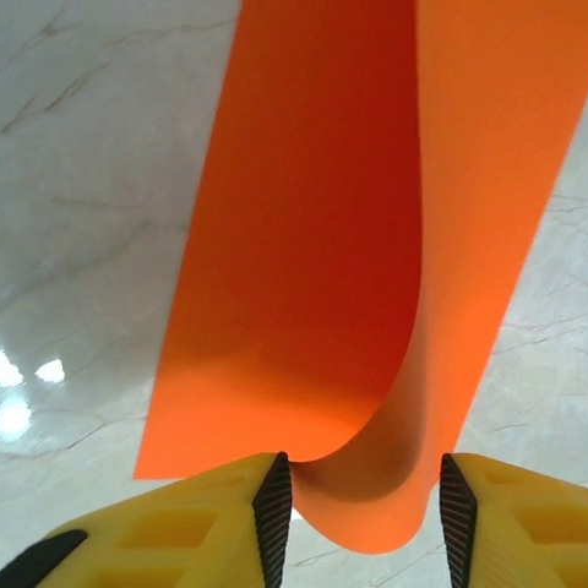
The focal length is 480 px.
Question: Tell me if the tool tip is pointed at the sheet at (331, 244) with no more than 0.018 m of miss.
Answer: no

